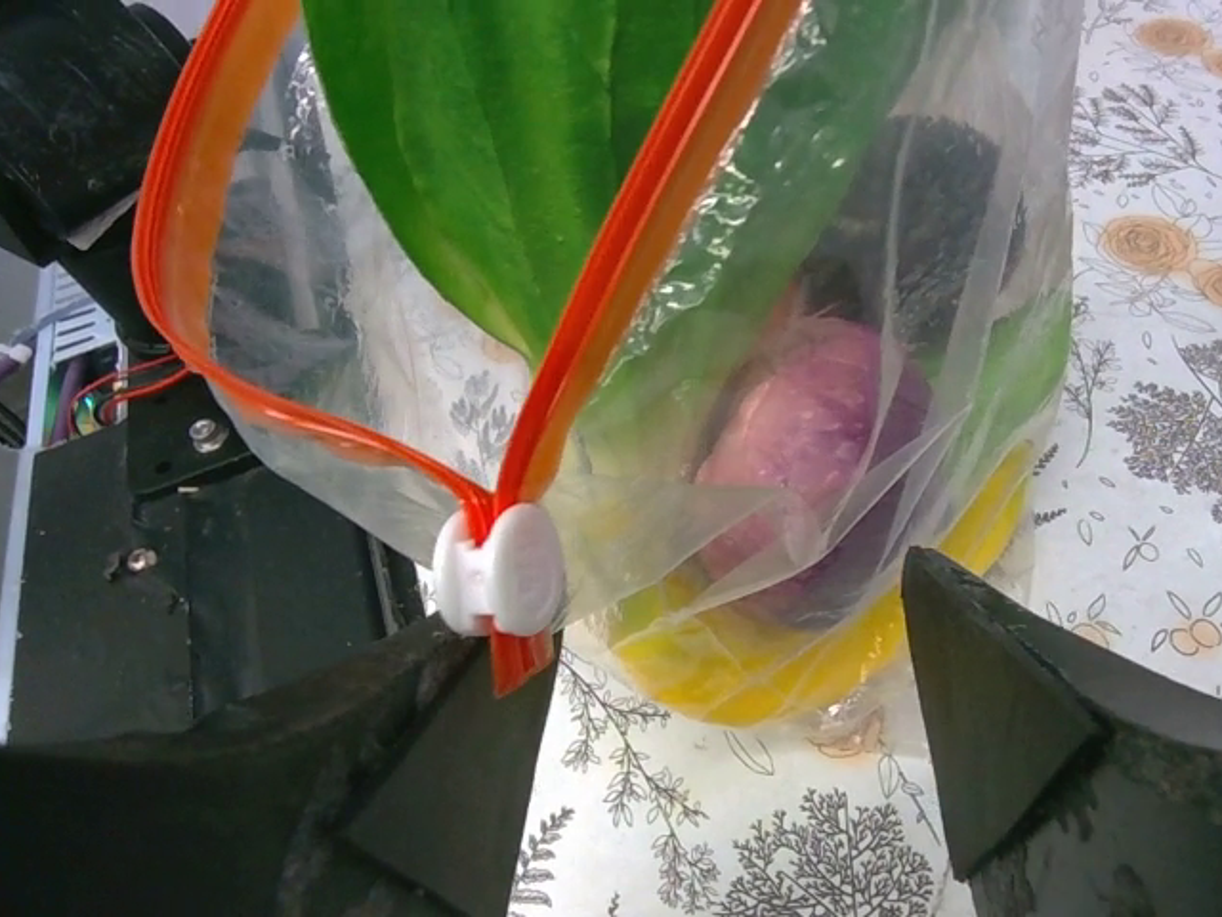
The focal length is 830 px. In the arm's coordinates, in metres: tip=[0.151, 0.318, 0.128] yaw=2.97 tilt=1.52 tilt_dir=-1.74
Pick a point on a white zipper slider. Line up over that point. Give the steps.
White zipper slider: at (501, 570)
Going straight down, the gripper lands at: (730, 569)
Gap right in the image: about -0.021 m
Gap up in the image: about -0.028 m
Image right, in the arm's axes = (cos(yaw), sin(yaw)) = (cos(2.97), sin(2.97)) = (-0.985, 0.171)
Image up, in the arm's axes = (-sin(yaw), cos(yaw)) = (-0.171, -0.985)
Move = gap right * image right + gap up * image up = -0.021 * (-0.985, 0.171) + (-0.028) * (-0.171, -0.985) = (0.025, 0.024) m
Goal = tip + move = (0.151, 0.318) + (0.025, 0.024) = (0.176, 0.342) m
Distance to move = sqrt(0.025^2 + 0.024^2) = 0.035 m
Lined up to begin with (within 0.02 m)? 0.035 >= 0.02, so no
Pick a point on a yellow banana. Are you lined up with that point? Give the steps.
Yellow banana: at (814, 669)
Going straight down, the gripper lands at: (730, 569)
Gap right in the image: about 0.014 m
Gap up in the image: about 0.007 m, after correcting for the viewing angle (in raw pixels, the point is below the landing spot)
Image right, in the arm's axes = (cos(yaw), sin(yaw)) = (cos(2.97), sin(2.97)) = (-0.985, 0.171)
Image up, in the arm's axes = (-sin(yaw), cos(yaw)) = (-0.171, -0.985)
Move = gap right * image right + gap up * image up = 0.014 * (-0.985, 0.171) + 0.007 * (-0.171, -0.985) = (-0.015, -0.005) m
Goal = tip + move = (0.151, 0.318) + (-0.015, -0.005) = (0.136, 0.313) m
Distance to move = sqrt((-0.015)^2 + (-0.005)^2) = 0.016 m
Lined up (within 0.02 m)? 0.016 < 0.02, so yes
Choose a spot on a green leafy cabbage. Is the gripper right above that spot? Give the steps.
Green leafy cabbage: at (491, 134)
Going straight down, the gripper lands at: (730, 569)
Gap right in the image: about -0.025 m
Gap up in the image: about 0.029 m
Image right, in the arm's axes = (cos(yaw), sin(yaw)) = (cos(2.97), sin(2.97)) = (-0.985, 0.171)
Image up, in the arm's axes = (-sin(yaw), cos(yaw)) = (-0.171, -0.985)
Move = gap right * image right + gap up * image up = -0.025 * (-0.985, 0.171) + 0.029 * (-0.171, -0.985) = (0.020, -0.033) m
Goal = tip + move = (0.151, 0.318) + (0.020, -0.033) = (0.171, 0.285) m
Distance to move = sqrt(0.020^2 + (-0.033)^2) = 0.039 m
Lined up (within 0.02 m)? 0.039 >= 0.02, so no
